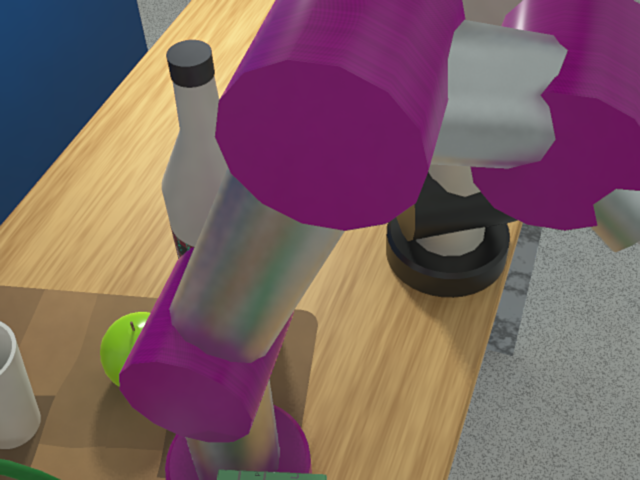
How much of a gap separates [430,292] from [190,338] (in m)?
0.351

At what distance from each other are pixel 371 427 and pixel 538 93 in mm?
402

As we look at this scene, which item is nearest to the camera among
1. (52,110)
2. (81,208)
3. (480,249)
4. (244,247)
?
(244,247)

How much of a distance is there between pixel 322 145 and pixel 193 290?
16.6 centimetres

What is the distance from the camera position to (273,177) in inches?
13.51

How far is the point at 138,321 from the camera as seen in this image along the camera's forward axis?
2.324 feet

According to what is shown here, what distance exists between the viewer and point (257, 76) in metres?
0.307

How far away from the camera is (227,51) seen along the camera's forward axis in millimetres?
1070

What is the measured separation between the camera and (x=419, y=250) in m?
0.787

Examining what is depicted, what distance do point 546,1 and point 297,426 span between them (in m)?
0.384

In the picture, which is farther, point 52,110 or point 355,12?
point 52,110

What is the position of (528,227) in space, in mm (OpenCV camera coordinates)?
(360, -22, 1462)

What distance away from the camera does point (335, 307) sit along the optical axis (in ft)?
2.589

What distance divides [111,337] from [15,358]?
84 mm

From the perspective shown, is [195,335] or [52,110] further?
[52,110]

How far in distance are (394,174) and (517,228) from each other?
1.809 feet

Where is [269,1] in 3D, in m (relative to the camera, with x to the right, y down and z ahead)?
(-0.068, -0.322, 1.144)

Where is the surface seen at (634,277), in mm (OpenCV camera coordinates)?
(692, 82, 1864)

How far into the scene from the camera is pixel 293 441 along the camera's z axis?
0.658 metres

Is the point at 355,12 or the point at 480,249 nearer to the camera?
the point at 355,12

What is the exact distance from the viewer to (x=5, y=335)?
66.4 cm

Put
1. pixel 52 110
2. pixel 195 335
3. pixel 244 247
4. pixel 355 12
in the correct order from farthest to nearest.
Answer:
pixel 52 110 > pixel 195 335 > pixel 244 247 > pixel 355 12

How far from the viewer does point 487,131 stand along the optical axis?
0.364 meters
